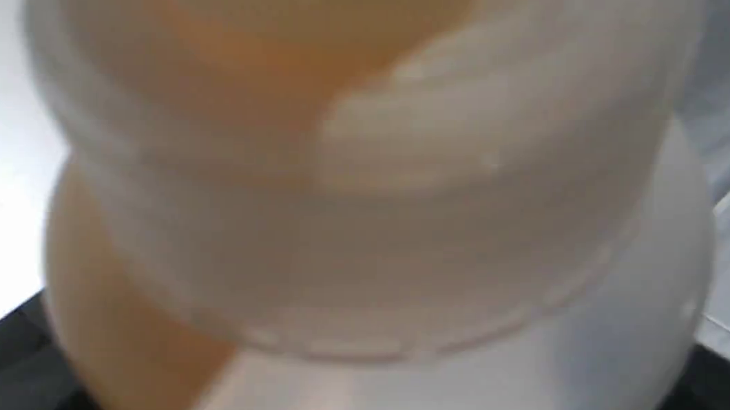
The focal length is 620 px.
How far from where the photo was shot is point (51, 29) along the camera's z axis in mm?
260

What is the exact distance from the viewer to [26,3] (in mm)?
248

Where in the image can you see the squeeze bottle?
(362,206)

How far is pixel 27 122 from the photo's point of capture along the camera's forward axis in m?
0.29

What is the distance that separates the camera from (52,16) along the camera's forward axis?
25.7cm

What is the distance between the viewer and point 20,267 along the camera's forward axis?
346 mm

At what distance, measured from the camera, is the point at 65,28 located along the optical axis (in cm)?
26.4

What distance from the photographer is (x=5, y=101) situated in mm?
271
